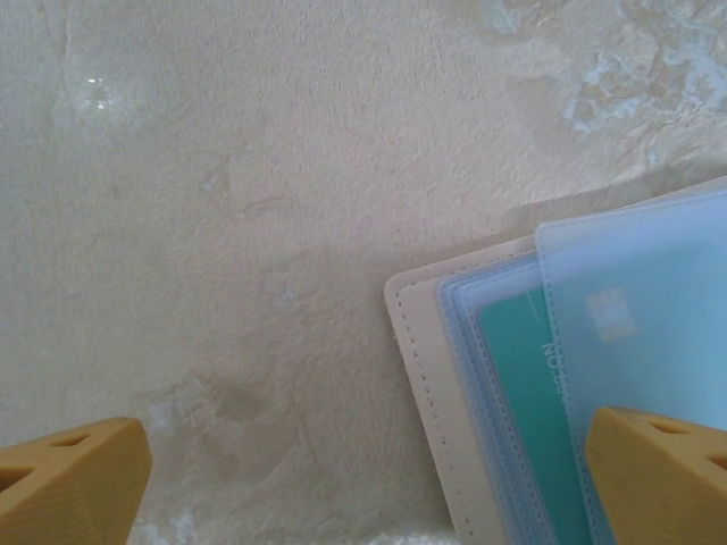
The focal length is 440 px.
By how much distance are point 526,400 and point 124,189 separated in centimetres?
11.4

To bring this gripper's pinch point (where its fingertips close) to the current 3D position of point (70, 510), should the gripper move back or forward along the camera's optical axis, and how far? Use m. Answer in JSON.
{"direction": "back", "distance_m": 0.022}

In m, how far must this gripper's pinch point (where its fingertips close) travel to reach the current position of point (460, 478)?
0.031

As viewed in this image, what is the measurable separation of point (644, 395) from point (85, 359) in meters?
0.136

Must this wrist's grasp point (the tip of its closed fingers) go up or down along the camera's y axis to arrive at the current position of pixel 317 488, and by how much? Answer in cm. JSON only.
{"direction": "down", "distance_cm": 2.0}

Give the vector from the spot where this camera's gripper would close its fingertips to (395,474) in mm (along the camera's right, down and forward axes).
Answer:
(8, 16, 14)

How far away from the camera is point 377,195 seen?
112 mm

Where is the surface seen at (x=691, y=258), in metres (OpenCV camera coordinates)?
(0.071, -0.002, 0.094)

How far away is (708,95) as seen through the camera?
10.6 cm

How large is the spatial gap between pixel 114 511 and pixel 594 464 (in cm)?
9.6

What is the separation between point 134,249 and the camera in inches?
4.61

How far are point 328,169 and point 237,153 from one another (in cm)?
2.5

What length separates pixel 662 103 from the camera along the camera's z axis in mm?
107

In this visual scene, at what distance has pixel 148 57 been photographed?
12.0 cm

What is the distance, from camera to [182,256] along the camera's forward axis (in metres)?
0.116

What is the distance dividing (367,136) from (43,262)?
94mm

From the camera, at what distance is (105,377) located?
0.116 metres

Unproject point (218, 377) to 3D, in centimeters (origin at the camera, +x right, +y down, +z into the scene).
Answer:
(-3.6, 2.8, 11.3)

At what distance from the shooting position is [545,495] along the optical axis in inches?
3.87

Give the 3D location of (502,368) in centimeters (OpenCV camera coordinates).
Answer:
(3.2, 2.2, 9.9)

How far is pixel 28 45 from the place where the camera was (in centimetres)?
12.3

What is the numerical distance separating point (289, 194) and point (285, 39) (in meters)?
0.042
